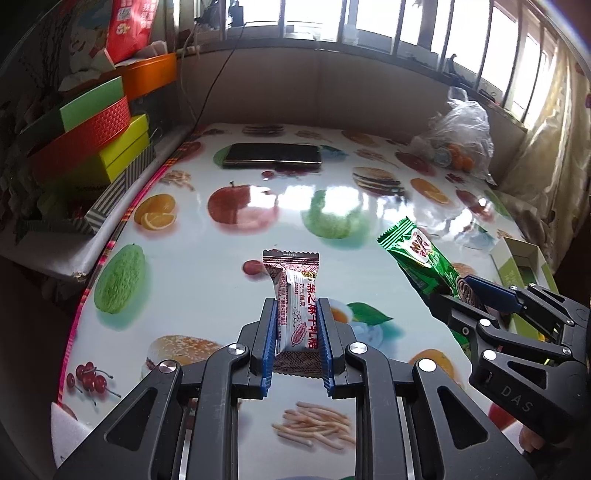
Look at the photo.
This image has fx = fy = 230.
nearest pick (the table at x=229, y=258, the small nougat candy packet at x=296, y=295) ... The small nougat candy packet
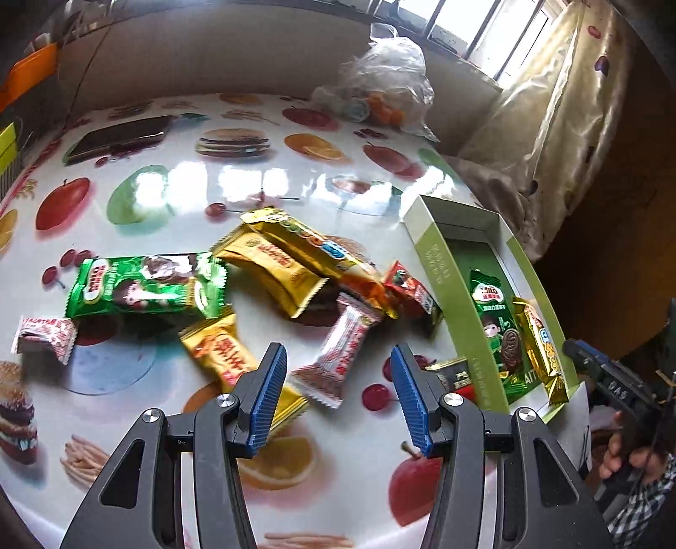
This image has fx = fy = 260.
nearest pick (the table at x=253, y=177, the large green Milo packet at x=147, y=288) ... The large green Milo packet
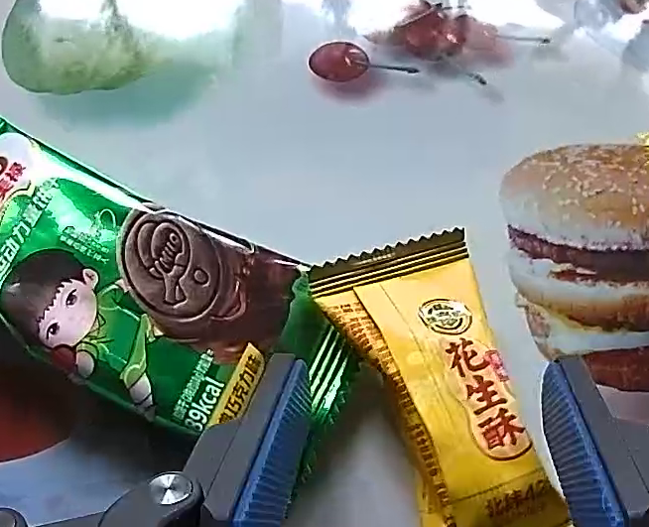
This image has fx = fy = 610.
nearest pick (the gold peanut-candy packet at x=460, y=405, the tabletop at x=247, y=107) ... The gold peanut-candy packet
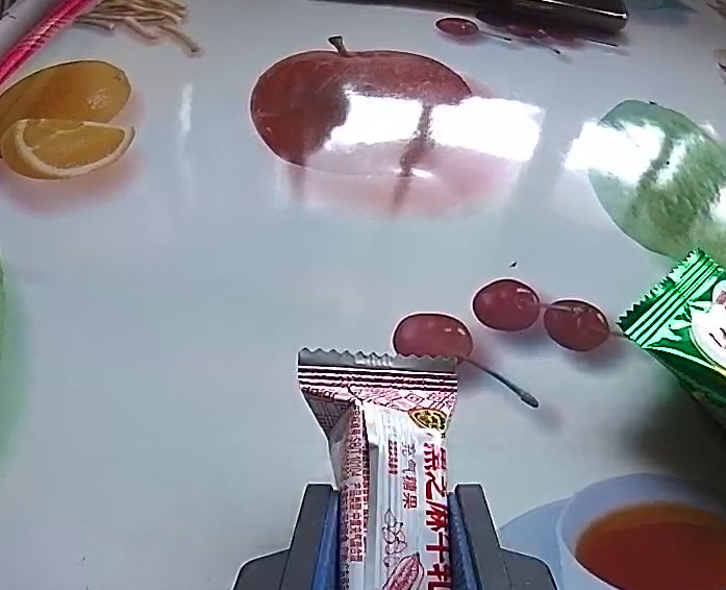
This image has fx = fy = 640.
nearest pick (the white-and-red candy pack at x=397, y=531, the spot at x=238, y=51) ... The white-and-red candy pack at x=397, y=531
